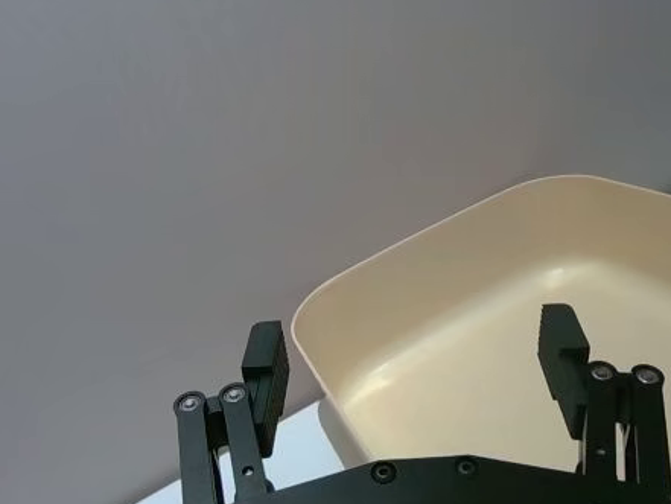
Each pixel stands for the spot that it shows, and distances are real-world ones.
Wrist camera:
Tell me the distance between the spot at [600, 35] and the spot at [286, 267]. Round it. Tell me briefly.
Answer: It's about 0.29 m.
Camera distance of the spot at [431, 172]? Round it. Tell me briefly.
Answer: Around 0.40 m.
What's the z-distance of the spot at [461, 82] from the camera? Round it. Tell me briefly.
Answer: Maybe 0.39 m.
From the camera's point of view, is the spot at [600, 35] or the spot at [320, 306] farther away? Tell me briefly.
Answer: The spot at [600, 35] is deeper.
